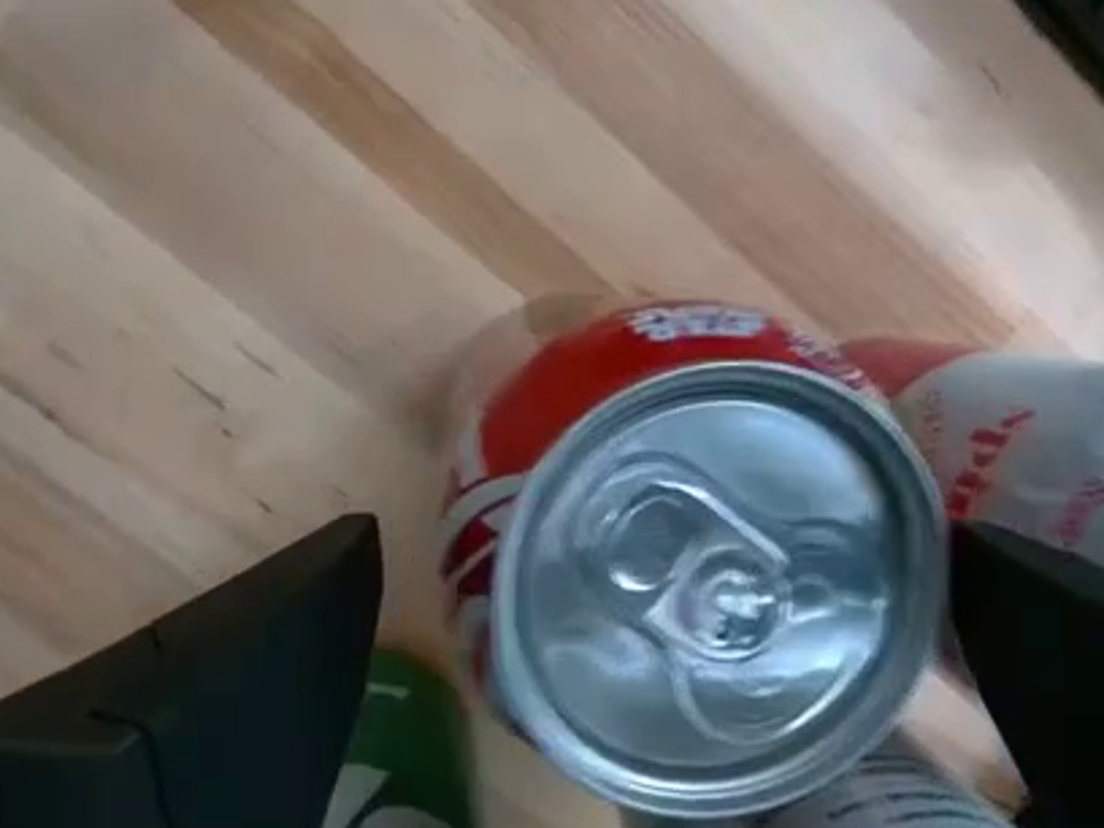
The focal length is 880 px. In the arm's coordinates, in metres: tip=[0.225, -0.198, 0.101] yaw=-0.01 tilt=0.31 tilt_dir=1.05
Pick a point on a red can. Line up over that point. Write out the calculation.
Red can: at (710, 577)
Going straight down, the gripper lands at: (689, 546)
Error right in the picture ≈ 0.001 m
Error up in the picture ≈ -0.003 m
Picture right, in the arm's axes = (cos(yaw), sin(yaw)) = (cos(-0.01), sin(-0.01)) = (1.000, -0.010)
Picture up, in the arm's axes = (-sin(yaw), cos(yaw)) = (0.010, 1.000)
Move = error right × picture right + error up × picture up = 0.001 × (1.000, -0.010) + (-0.003) × (0.010, 1.000) = (0.001, -0.003) m
Goal = tip + move = (0.225, -0.198) + (0.001, -0.003) = (0.226, -0.201) m
Length of the move = √(0.001² + (-0.003)²) = 0.003 m
Lined up before the move (within 0.02 m)? 0.003 < 0.02, so yes
